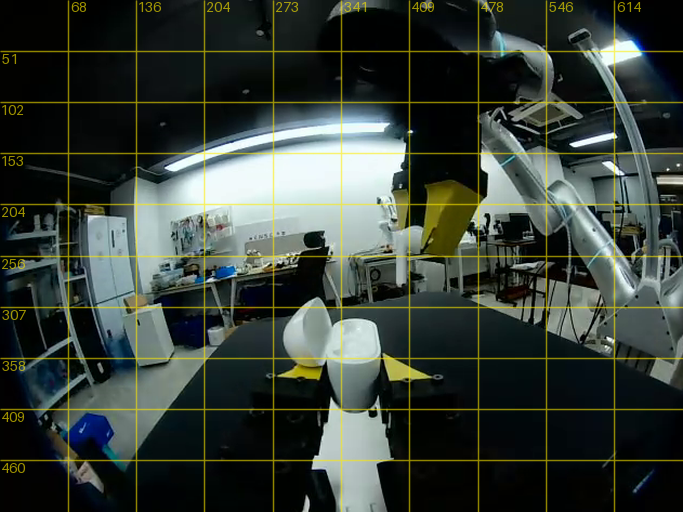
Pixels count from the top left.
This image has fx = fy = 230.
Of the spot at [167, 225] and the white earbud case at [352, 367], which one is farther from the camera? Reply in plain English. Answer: Of the two, the white earbud case at [352, 367] and the spot at [167, 225], the farther is the spot at [167, 225].
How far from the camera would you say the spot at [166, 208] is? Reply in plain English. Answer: Measured from the camera, the spot at [166, 208] is 2.93 meters away.
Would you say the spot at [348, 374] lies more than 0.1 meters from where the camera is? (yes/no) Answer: No.
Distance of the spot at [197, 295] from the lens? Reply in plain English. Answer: As far as I can tell, the spot at [197, 295] is 2.86 meters from the camera.
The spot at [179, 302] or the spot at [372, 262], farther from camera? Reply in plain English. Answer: Of the spot at [179, 302] and the spot at [372, 262], the more remote from the camera is the spot at [179, 302].
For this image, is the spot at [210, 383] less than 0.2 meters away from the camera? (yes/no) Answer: No.
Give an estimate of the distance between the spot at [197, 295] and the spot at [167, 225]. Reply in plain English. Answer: The direct distance between the spot at [197, 295] and the spot at [167, 225] works out to 1.32 meters.
